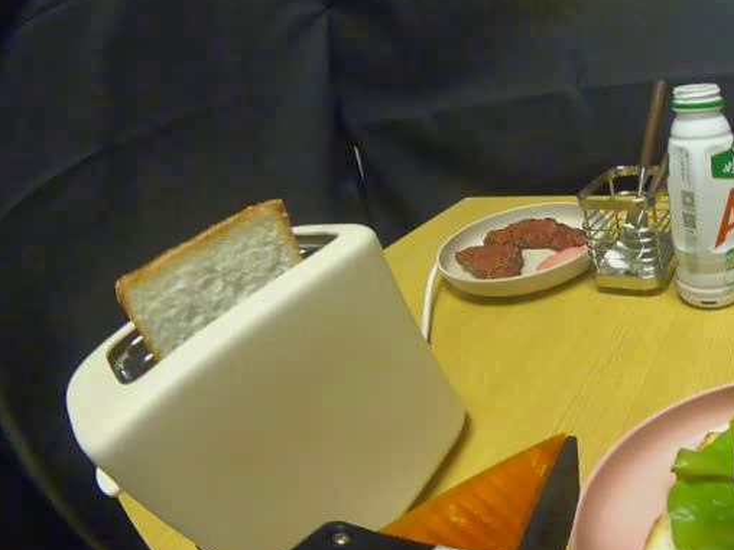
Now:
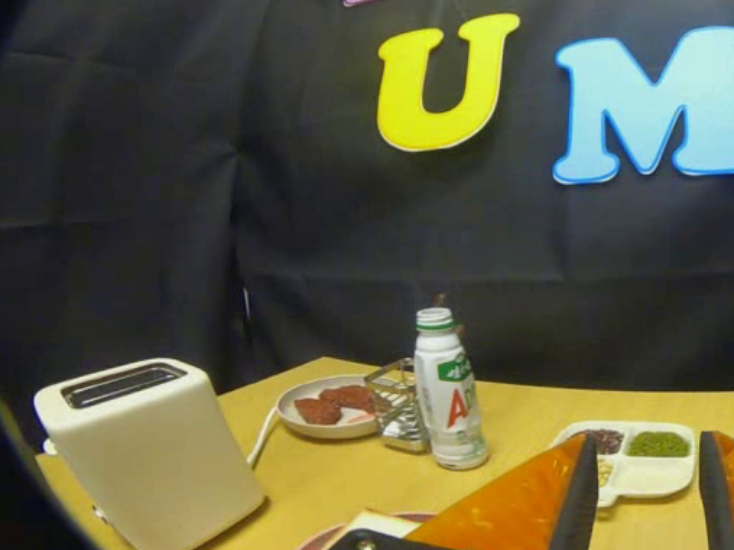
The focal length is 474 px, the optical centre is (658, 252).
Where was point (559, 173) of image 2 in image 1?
out of view
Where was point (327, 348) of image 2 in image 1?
[468, 188]
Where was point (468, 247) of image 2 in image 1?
[647, 51]
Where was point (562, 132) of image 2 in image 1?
out of view
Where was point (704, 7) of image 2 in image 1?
out of view
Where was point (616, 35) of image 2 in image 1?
out of view
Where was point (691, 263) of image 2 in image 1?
out of view
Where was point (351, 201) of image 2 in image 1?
[487, 21]
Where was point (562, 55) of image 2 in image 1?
out of view
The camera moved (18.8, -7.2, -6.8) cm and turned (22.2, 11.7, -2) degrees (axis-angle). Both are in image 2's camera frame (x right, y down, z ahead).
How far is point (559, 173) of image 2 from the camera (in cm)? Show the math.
Same point in image 1: out of view, so can't triangulate
Depth ~ 80.4 cm
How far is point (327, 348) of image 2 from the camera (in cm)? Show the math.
Same point in image 1: (468, 188)
Lens distortion: too large to triangulate
Depth ~ 83.5 cm
